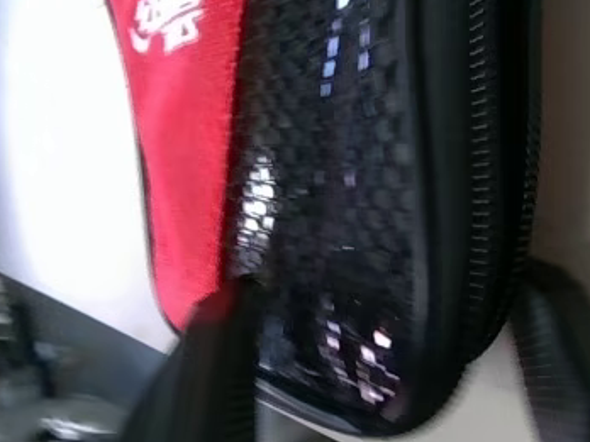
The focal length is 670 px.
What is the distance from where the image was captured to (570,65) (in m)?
0.129

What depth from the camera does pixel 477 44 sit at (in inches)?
4.19

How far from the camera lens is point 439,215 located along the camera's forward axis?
0.369ft

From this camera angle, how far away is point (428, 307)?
0.115 meters

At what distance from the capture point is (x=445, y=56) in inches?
4.20

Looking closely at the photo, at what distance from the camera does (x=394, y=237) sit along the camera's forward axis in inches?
4.80
